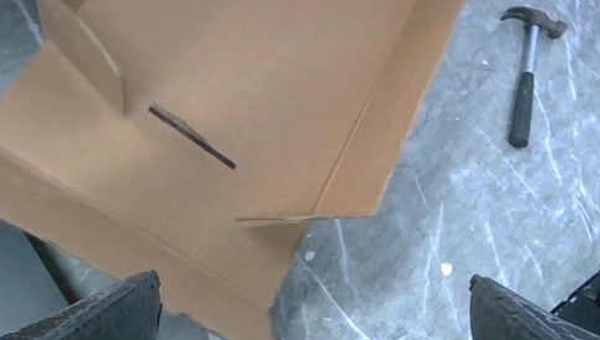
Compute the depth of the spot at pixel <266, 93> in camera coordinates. 13.9 in, roughly.
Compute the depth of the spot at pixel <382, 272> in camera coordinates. 15.1 in, roughly.
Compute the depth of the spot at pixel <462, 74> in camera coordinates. 19.3 in, roughly.
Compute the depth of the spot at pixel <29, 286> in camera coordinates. 12.0 in, roughly.
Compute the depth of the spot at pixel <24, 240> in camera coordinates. 12.4 in, roughly.
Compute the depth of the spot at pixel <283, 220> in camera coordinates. 12.8 in, roughly.
